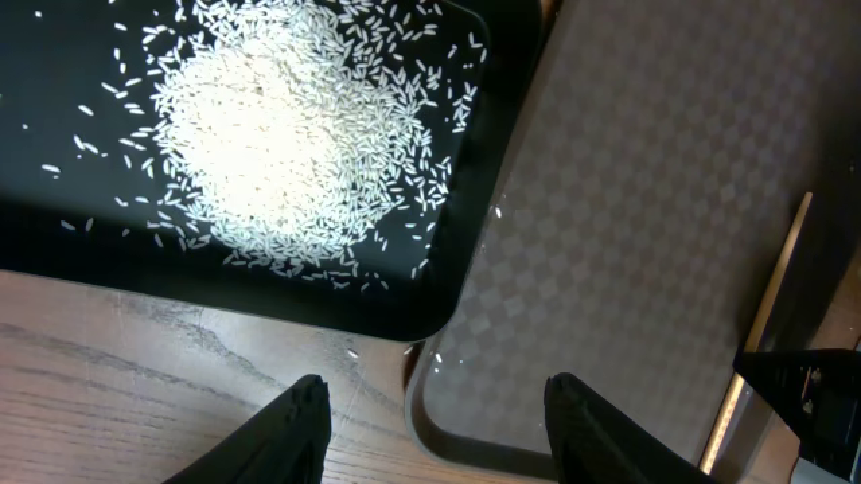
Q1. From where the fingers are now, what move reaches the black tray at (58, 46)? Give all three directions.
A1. left 16.4 cm; up 6.6 cm; forward 13.7 cm

